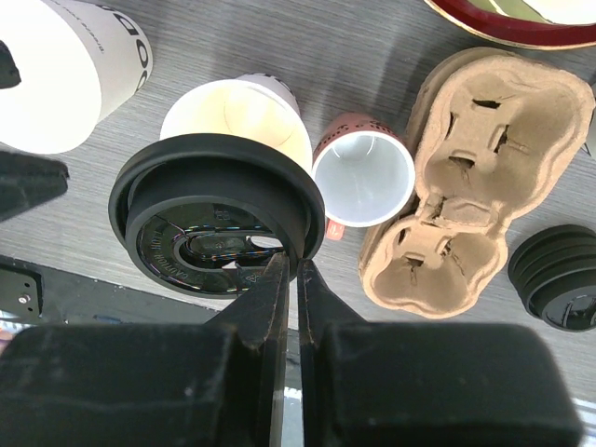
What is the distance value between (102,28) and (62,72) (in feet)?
0.150

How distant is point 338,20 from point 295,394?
17.77 inches

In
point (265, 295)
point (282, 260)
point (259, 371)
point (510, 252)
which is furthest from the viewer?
point (510, 252)

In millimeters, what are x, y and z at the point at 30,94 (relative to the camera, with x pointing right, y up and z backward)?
(-149, 71, -200)

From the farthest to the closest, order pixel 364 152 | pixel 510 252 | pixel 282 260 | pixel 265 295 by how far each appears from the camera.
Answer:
pixel 510 252 > pixel 364 152 > pixel 282 260 > pixel 265 295

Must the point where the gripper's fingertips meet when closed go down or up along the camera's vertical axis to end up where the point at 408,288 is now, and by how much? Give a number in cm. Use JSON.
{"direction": "down", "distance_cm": 4.1}

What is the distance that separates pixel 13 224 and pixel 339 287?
0.353 m

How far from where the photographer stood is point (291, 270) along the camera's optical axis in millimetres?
144

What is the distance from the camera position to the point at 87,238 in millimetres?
385

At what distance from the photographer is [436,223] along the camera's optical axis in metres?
0.270

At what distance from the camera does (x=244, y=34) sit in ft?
0.911

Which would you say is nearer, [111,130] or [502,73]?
[502,73]

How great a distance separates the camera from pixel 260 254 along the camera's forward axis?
0.154 m

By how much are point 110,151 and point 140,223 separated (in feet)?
0.795

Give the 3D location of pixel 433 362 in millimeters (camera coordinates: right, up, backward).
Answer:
(12, -12, -32)

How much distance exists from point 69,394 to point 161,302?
428 mm

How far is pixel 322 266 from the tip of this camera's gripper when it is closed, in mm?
244

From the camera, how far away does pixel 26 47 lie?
187 millimetres

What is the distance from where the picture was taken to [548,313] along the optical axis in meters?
0.339

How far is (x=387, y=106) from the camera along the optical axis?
0.300 m

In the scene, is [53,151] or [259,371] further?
[53,151]

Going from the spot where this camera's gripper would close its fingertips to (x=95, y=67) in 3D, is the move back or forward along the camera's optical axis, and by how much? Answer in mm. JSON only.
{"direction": "forward", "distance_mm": 42}

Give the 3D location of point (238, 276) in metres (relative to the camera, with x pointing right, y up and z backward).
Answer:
(-0.026, -0.023, -0.159)

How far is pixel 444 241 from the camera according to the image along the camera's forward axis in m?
0.325

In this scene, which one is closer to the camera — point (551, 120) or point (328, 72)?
point (551, 120)

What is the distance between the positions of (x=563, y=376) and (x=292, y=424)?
584mm

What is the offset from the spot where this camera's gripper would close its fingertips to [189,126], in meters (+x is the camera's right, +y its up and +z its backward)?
(-0.065, 0.078, -0.075)
